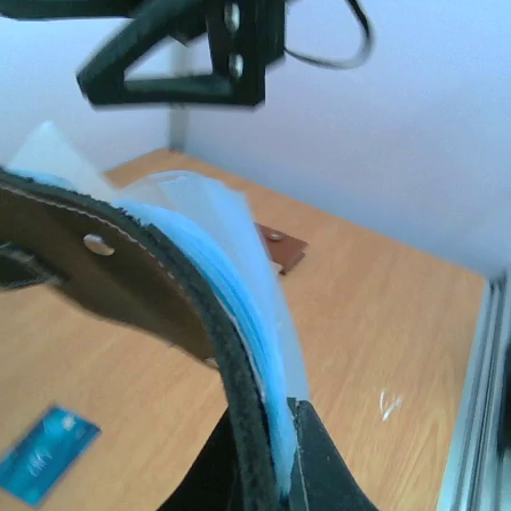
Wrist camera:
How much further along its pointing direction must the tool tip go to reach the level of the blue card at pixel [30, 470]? Something like 20.4 centimeters.
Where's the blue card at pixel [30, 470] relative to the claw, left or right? Hmm, left.
